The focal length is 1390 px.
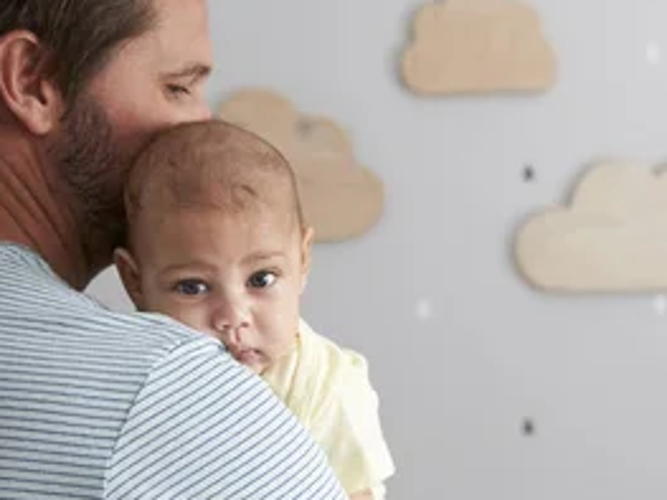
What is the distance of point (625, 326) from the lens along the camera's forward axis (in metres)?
2.25

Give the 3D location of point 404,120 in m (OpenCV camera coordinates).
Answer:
(0.12, -0.21, 2.30)

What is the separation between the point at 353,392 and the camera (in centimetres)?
111

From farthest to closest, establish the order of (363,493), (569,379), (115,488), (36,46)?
(569,379) → (363,493) → (36,46) → (115,488)

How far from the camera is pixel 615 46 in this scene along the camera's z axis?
2260 millimetres

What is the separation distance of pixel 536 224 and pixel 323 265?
1.18 feet

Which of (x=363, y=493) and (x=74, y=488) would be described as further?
(x=363, y=493)

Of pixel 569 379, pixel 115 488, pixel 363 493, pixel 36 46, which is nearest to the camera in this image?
pixel 115 488

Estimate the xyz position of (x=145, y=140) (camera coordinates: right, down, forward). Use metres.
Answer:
(-0.11, -0.07, 0.85)

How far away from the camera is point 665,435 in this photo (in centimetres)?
225

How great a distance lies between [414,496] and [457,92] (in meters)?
0.67

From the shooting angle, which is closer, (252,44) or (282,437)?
(282,437)

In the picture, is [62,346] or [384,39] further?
[384,39]

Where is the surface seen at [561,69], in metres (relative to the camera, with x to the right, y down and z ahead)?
(0.37, -0.29, 2.27)

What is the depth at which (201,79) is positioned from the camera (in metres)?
0.87

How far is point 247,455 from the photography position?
69 centimetres

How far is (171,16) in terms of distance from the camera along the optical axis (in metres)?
0.82

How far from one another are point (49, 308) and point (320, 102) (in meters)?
1.63

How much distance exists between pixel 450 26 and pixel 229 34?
1.22ft

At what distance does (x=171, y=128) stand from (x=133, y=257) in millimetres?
188

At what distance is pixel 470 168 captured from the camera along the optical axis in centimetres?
229

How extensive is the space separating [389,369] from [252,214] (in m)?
1.32

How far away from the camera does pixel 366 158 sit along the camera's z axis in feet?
7.58
